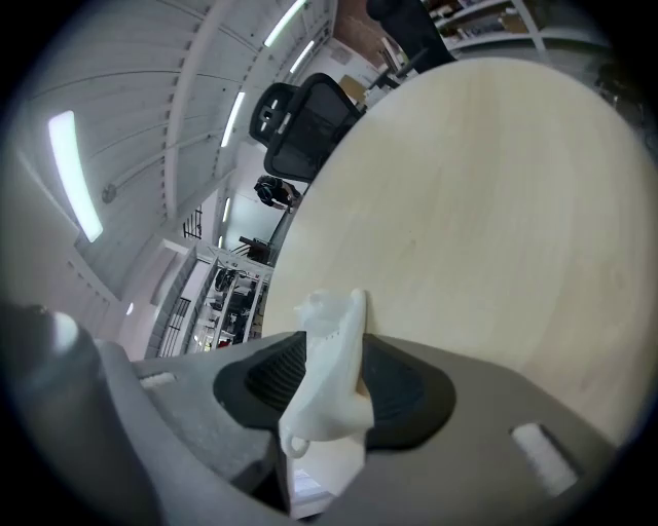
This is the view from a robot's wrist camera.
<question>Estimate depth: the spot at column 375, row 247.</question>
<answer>6.1 inches</answer>
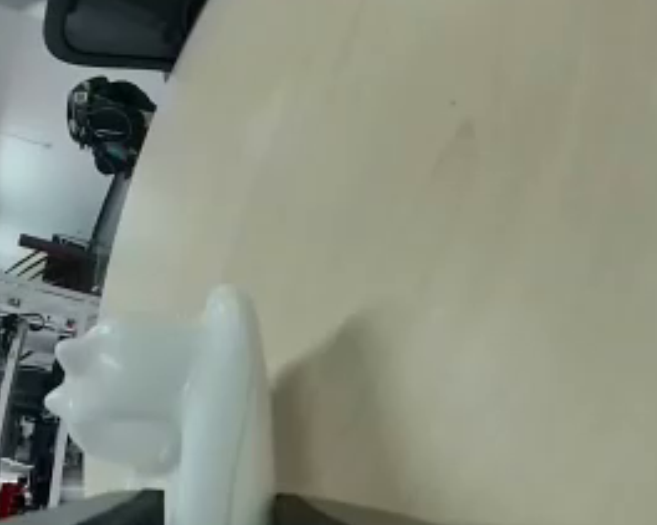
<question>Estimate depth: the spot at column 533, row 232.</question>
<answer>3.1 inches</answer>
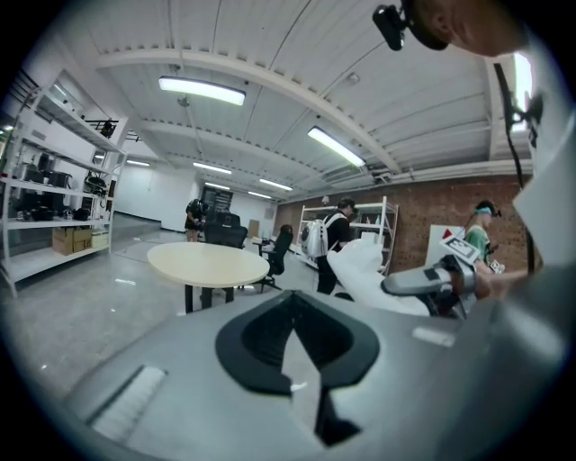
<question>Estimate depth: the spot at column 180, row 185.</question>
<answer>141.0 inches</answer>
